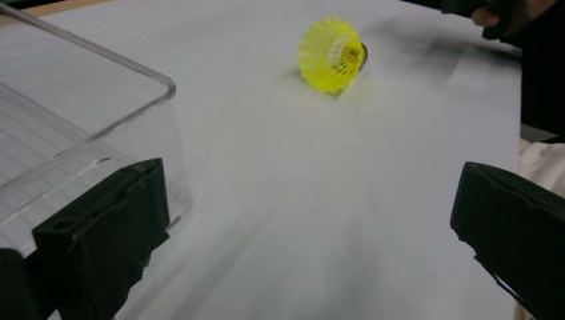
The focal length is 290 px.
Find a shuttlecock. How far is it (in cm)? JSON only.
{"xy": [331, 54], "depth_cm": 28.0}
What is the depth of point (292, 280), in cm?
14.6
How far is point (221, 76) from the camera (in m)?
0.28
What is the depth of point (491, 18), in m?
0.34
